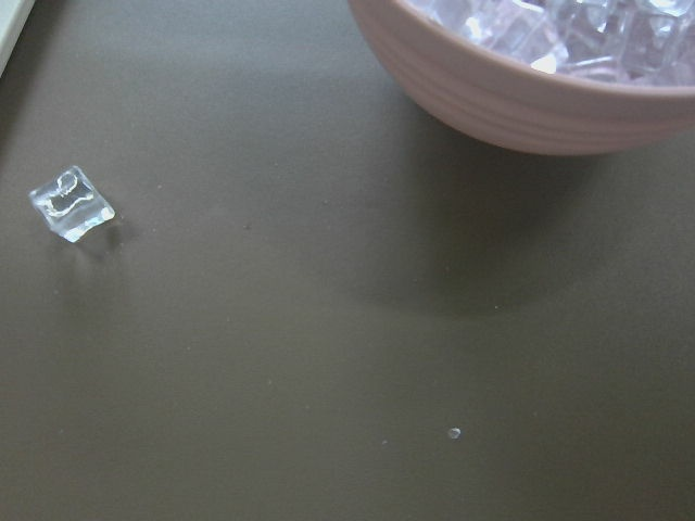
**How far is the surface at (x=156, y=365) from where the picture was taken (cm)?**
21.0 cm

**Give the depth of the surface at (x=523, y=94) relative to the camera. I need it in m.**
0.148 m

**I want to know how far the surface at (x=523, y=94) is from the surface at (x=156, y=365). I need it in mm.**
171 mm

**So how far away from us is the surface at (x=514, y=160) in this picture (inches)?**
9.5 in

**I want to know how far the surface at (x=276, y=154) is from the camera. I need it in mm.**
242 mm

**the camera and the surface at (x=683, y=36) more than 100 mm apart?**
Yes

